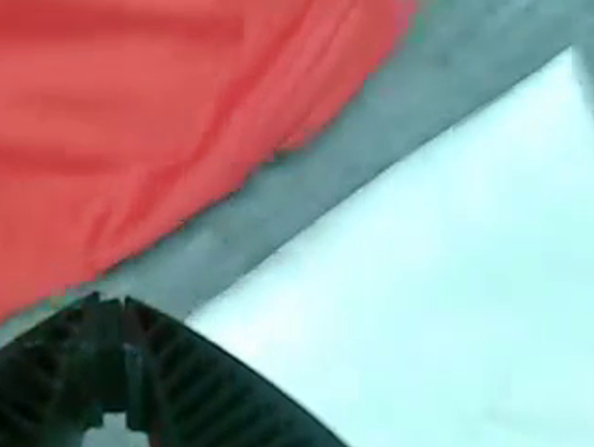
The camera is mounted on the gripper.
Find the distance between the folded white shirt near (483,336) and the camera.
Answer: 27.4 centimeters
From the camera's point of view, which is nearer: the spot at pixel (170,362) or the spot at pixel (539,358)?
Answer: The spot at pixel (170,362)
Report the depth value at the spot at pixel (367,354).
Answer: 25.8 centimeters
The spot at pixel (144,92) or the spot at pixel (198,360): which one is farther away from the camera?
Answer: The spot at pixel (144,92)
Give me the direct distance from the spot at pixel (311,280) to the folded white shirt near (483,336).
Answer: 6.1 centimeters
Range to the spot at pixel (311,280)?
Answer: 24.8 centimeters
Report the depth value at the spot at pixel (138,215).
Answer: 24.9 centimeters
